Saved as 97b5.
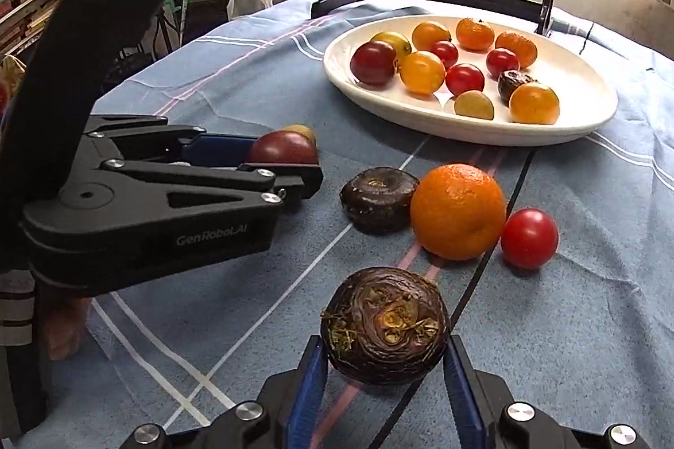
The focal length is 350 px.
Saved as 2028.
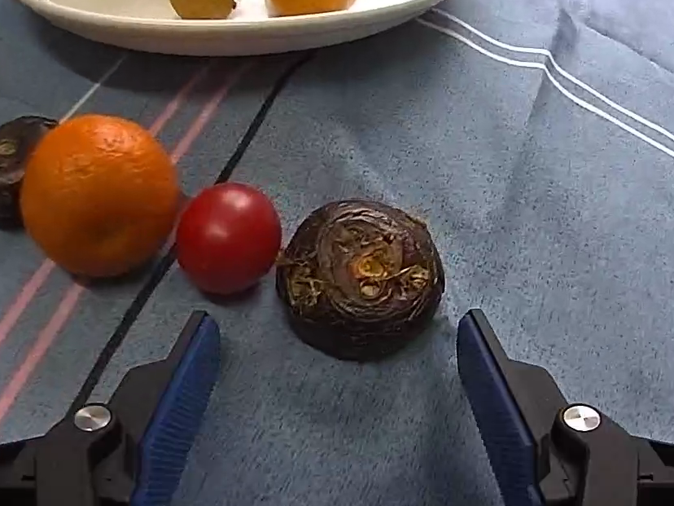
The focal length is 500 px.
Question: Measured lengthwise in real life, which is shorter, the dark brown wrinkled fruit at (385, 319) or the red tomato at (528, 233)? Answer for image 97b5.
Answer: red tomato

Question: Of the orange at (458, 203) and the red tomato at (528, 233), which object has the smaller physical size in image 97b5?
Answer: red tomato

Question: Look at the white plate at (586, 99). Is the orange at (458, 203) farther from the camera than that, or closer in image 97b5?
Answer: closer

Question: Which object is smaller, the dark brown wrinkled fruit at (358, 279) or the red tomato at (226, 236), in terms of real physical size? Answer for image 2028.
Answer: red tomato

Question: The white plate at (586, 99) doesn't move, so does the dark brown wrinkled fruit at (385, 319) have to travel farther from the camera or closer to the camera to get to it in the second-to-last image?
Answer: farther

